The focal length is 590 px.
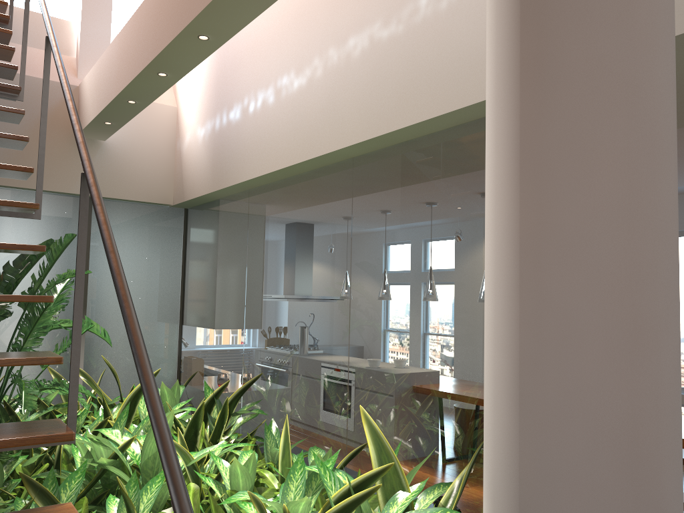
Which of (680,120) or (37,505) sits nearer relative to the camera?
(37,505)

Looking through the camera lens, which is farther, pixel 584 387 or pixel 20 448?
pixel 20 448

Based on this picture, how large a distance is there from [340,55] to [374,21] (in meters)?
0.28

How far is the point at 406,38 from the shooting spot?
2.55 meters

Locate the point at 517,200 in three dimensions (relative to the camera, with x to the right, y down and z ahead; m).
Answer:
(0.30, -0.10, 1.00)

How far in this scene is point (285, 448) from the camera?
2659 mm

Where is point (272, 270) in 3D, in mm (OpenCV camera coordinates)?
(-433, 86, 3708)

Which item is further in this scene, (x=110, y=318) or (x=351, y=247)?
(x=110, y=318)

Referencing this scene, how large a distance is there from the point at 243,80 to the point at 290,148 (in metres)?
0.87

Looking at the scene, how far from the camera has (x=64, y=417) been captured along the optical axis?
3.69 m

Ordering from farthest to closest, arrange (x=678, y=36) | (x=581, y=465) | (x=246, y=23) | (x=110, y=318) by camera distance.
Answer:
1. (x=110, y=318)
2. (x=246, y=23)
3. (x=678, y=36)
4. (x=581, y=465)

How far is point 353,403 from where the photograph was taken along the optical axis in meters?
2.94

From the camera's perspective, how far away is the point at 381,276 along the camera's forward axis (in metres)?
2.82

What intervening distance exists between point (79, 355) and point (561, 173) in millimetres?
1266

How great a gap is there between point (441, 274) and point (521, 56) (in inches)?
60.8

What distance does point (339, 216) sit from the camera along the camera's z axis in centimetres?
314

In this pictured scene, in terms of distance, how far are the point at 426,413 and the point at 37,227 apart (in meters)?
3.30

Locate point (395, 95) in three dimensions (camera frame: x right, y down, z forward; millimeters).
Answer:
(232, -706, 2593)

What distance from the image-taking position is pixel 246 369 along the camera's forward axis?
392cm

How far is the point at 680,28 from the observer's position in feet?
5.27

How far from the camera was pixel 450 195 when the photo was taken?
8.15 ft

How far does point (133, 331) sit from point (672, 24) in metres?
1.11

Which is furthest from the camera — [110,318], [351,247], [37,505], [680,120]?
[110,318]
